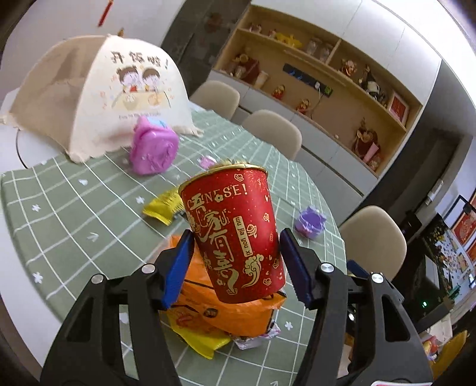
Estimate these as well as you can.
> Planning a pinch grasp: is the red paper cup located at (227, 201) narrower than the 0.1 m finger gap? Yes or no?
yes
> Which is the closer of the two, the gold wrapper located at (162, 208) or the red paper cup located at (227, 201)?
the red paper cup
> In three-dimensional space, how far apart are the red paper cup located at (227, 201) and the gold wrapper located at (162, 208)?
about 170 mm
